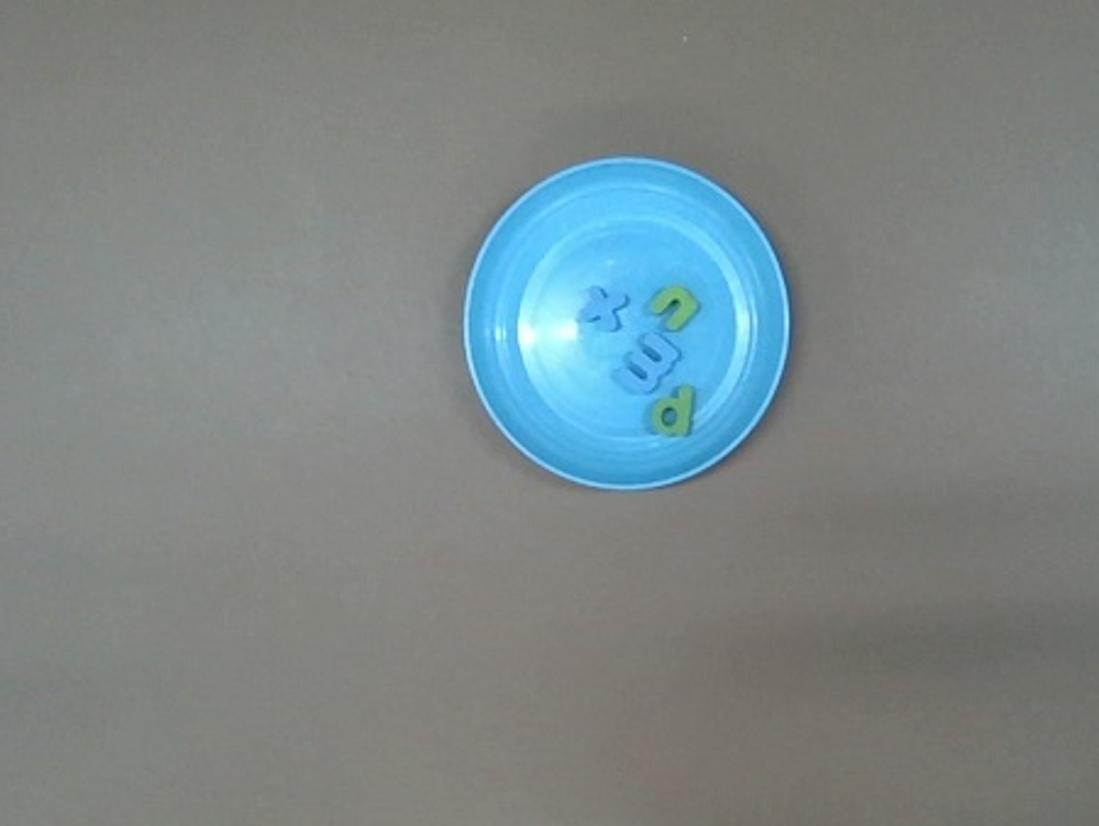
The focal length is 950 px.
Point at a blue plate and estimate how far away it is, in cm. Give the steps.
Position in the image: (626, 296)
Edge pixels: (626, 160), (626, 487)
Span in the image = 487 − 160 = 327 px
Physical span ≈ 19.8 cm
Depth = focal length × physical span / span in the image = 950 × 19.8 / 327 = 57.5 cm
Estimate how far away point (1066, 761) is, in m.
0.642
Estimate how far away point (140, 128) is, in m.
0.591
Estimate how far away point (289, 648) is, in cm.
64.1
